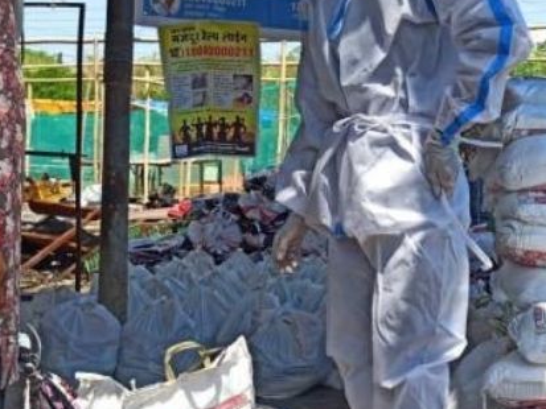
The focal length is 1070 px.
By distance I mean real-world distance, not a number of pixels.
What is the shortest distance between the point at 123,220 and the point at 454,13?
1.93 m

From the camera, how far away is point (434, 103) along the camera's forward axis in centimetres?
298

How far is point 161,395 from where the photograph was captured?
2.76 m

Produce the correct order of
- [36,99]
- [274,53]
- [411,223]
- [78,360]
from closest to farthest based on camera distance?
[411,223] < [78,360] < [274,53] < [36,99]

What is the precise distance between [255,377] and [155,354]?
0.43 metres

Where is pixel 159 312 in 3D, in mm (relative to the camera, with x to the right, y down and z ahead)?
(-476, 452, 4593)

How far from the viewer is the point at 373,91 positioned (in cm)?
300

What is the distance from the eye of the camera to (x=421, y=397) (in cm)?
294

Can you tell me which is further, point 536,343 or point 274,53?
point 274,53

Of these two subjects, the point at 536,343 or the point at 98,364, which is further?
the point at 98,364

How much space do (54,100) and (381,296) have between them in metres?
20.5

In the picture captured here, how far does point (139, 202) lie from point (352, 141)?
11.0 metres

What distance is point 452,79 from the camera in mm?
2933

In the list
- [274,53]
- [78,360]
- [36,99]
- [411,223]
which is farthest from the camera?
[36,99]

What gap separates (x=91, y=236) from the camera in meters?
7.54

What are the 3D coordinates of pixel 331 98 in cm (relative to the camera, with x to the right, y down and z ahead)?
(18, -32, 322)

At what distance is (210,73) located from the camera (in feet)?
15.5

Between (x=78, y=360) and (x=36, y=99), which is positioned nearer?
(x=78, y=360)

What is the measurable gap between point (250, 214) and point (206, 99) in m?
2.18

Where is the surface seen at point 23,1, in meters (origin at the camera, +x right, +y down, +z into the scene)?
(-0.47, -0.38, 2.03)

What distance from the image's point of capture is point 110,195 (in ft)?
14.0

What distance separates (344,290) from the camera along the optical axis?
10.3ft

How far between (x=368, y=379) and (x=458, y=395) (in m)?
0.54
